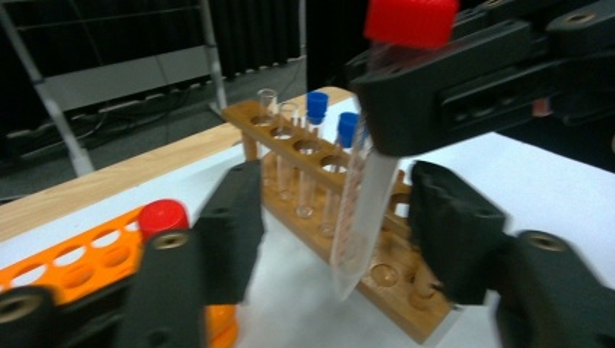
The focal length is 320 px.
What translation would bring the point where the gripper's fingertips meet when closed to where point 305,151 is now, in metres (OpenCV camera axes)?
(-0.011, -0.026, 0.138)

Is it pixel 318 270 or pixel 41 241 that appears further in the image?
pixel 41 241

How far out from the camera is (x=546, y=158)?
0.378 metres

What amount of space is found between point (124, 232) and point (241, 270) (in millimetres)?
182

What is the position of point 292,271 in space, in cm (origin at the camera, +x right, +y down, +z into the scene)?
(-1.2, 7.8, 25.4)

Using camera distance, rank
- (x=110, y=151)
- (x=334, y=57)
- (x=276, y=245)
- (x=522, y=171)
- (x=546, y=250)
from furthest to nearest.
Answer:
(x=110, y=151) > (x=334, y=57) > (x=522, y=171) > (x=276, y=245) > (x=546, y=250)

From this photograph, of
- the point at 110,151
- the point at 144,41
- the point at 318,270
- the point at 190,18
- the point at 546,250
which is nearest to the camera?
the point at 546,250

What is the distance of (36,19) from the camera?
1434 mm

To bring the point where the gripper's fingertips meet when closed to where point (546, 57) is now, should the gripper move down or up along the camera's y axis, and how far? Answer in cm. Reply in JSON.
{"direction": "up", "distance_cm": 3.3}

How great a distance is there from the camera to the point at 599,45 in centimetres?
6.3

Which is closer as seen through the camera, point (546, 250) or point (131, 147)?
point (546, 250)

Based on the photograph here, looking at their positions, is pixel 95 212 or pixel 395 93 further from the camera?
pixel 95 212

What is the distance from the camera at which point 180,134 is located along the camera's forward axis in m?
1.686

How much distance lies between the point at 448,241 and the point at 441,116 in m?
0.030

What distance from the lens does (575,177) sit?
34.9 cm

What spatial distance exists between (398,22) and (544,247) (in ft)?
0.190

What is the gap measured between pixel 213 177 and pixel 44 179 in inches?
58.82

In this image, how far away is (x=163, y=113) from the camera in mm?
1877

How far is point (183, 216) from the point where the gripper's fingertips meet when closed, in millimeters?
69

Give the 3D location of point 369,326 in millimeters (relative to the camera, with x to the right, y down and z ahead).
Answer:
(43, 105, 217)

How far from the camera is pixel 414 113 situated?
0.076 metres

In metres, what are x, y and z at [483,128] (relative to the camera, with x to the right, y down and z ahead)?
(0.044, -0.012, 0.078)

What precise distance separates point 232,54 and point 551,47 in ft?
7.827

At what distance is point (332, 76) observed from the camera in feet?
4.733

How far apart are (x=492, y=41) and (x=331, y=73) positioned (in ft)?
4.718

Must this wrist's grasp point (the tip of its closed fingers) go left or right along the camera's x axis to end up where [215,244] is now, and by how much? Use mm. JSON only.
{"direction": "left", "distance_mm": 32}

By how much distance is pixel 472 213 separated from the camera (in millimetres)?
69
